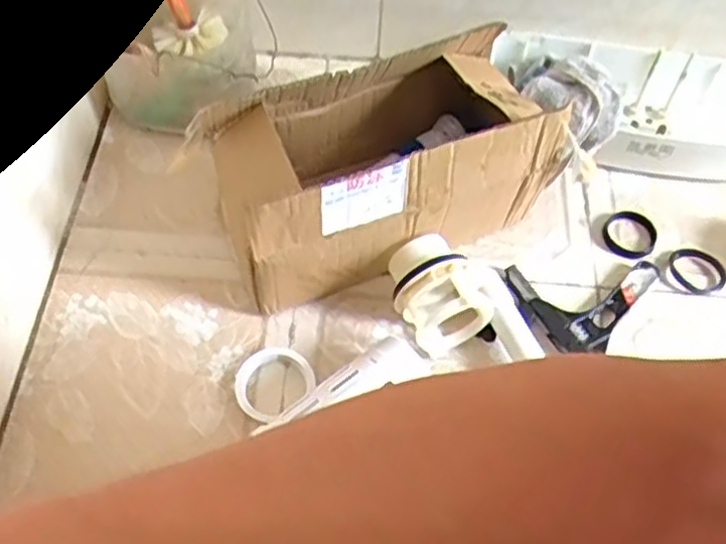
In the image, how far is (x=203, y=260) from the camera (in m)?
0.751

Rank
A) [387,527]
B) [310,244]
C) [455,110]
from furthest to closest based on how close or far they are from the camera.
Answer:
[455,110] → [310,244] → [387,527]

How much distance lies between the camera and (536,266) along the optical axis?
0.774 metres

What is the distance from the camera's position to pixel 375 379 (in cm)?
63.0

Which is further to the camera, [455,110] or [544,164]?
[455,110]

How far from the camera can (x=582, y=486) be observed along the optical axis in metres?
0.202

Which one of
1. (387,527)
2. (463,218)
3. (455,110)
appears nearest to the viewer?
(387,527)

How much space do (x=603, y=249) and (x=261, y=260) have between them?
1.197 feet

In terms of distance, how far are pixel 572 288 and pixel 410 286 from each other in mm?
190

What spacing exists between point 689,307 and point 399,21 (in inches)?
17.44

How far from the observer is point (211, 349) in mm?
700

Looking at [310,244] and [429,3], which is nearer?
[310,244]

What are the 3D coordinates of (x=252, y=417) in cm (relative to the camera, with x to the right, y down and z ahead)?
(-9.8, 12.9, 66.4)

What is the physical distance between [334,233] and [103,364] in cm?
24.9

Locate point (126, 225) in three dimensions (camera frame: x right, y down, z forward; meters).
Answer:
(-0.244, -0.048, 0.771)

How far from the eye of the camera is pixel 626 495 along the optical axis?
0.203 meters

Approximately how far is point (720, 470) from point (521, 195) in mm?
528

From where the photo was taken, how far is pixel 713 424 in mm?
212

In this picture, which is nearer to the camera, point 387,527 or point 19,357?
point 387,527

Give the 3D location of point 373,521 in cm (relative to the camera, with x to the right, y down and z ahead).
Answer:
(0.3, 6.4, 19.1)

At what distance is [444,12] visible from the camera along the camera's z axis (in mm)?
832

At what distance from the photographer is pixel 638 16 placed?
2.786ft

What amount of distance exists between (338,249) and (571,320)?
0.240 metres
